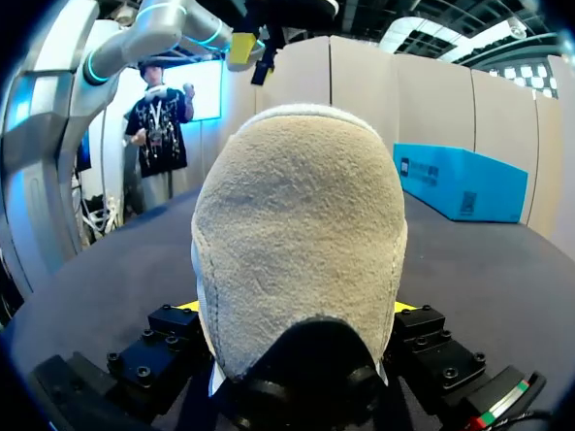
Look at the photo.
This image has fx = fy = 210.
distance camera the surface at (263, 82)
(in centimetres) Format: JSON
=> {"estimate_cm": 26.3}
Quick one: how much further out is the teal box located at (459, 182) than the surface at (122, 247)? (in centimetres) Format: JSON
=> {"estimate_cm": 5.1}
Please compare the surface at (143, 229) and the surface at (383, 250) and say which is nearer to the camera. Format: JSON
=> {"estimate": "surface at (383, 250)"}
Of the surface at (392, 297) and the surface at (207, 58), which sits deeper in the scene? Format: JSON
=> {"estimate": "surface at (207, 58)"}
